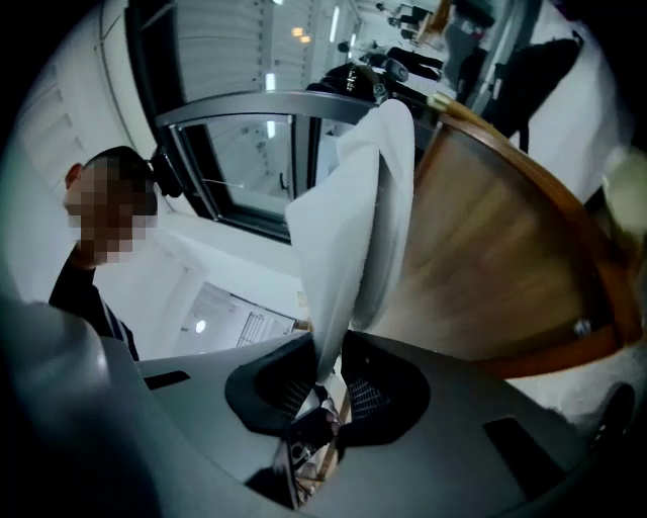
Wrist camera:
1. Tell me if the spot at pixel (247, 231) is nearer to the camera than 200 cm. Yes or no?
yes
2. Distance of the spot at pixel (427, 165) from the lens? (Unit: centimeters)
21 cm
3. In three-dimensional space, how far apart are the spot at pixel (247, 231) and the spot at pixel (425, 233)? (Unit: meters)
1.28 m
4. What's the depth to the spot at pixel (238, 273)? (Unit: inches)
57 in
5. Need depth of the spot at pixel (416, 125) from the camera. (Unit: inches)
15 in
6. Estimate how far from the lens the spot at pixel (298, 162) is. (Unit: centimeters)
62 cm
